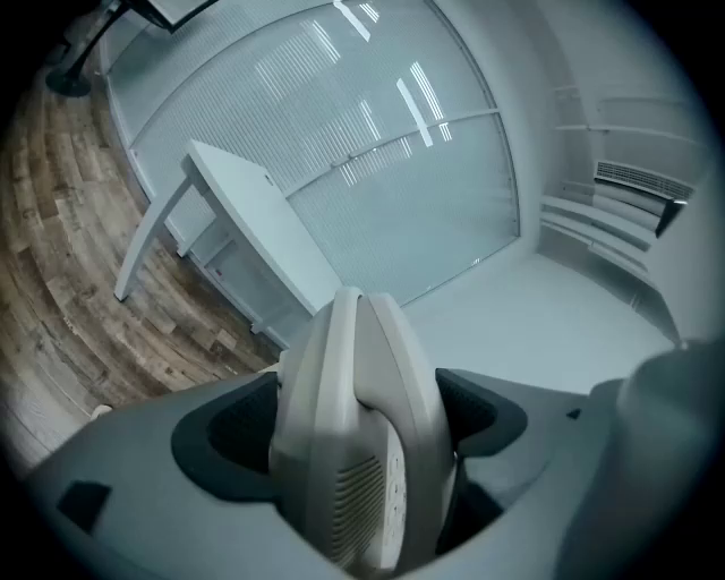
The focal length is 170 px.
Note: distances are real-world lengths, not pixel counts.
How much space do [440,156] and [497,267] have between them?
999 millimetres

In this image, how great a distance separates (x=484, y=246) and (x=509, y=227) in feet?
1.099

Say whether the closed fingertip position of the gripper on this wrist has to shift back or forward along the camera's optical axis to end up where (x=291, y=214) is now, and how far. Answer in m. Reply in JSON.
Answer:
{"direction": "forward", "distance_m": 0.722}

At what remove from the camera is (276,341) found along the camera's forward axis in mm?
1301

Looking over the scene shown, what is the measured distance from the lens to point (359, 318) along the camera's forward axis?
95mm

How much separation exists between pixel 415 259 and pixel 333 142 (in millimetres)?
920

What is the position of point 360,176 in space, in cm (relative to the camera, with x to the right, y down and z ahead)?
(-1.1, -66.1, 88.8)

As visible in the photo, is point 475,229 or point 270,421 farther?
point 475,229

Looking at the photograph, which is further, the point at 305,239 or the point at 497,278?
the point at 497,278

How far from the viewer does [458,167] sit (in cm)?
91.6

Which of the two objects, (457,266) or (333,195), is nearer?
(333,195)

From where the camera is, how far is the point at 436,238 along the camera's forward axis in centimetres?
115.2

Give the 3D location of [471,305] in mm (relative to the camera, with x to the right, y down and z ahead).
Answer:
(820, 118, 1157)

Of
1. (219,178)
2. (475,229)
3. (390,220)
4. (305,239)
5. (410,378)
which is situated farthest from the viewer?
(475,229)

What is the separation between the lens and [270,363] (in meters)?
1.139

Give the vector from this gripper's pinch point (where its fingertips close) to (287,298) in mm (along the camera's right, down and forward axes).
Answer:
(-239, -26, 388)

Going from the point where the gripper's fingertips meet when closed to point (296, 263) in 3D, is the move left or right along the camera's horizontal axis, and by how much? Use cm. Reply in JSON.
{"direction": "left", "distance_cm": 23.6}

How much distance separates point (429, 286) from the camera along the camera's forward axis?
134.7 cm

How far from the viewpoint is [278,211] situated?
2.107 ft

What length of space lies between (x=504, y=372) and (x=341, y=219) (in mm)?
1369

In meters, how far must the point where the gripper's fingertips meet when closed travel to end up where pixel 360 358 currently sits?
0.038

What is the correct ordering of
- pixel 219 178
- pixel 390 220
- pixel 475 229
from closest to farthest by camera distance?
1. pixel 219 178
2. pixel 390 220
3. pixel 475 229

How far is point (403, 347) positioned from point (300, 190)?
1.064 meters

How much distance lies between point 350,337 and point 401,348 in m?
0.026

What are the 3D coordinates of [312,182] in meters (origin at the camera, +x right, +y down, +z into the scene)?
(-0.288, -0.609, 0.862)

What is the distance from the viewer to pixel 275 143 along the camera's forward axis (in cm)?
69.9

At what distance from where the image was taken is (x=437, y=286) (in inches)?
53.58
